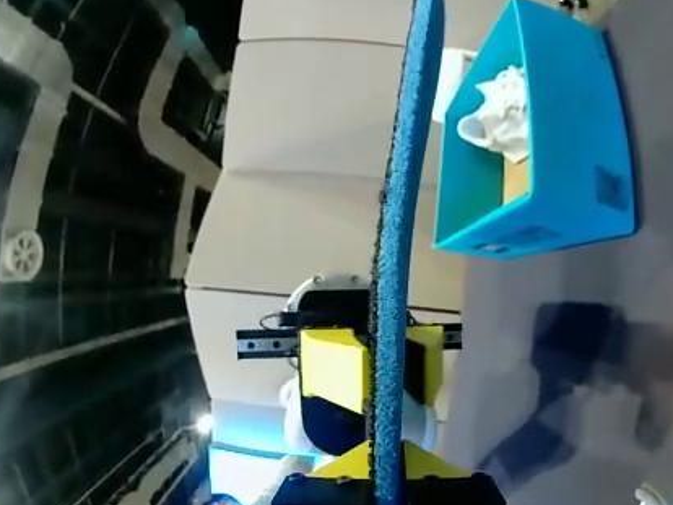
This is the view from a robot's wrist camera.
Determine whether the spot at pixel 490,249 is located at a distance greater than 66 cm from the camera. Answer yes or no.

no

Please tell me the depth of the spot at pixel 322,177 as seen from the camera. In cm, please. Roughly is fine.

190 cm

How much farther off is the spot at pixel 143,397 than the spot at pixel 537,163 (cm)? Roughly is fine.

396 cm

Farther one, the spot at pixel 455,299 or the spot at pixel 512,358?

the spot at pixel 455,299

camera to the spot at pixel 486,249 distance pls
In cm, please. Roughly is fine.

53 cm

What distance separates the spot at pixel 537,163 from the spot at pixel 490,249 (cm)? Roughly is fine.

28 cm

